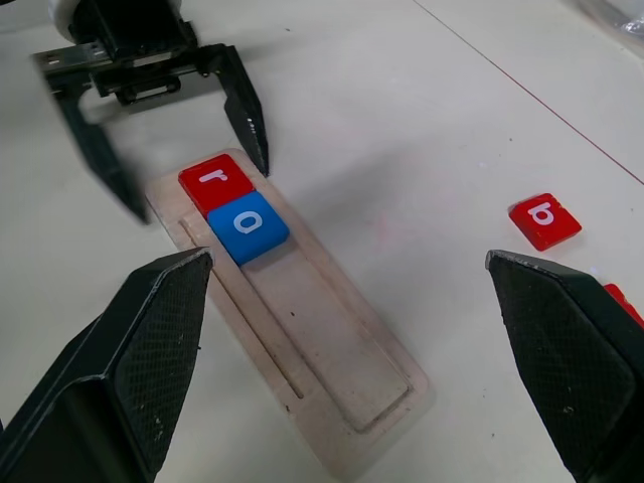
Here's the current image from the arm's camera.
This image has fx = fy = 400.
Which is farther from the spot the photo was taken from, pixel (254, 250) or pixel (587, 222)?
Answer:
pixel (587, 222)
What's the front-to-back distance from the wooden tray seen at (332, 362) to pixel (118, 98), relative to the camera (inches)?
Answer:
1.7 inches
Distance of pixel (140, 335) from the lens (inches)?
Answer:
2.5 inches
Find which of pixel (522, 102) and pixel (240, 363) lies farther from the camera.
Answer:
pixel (522, 102)
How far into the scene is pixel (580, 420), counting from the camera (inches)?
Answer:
2.6 inches
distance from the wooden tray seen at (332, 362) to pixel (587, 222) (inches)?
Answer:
7.6 inches
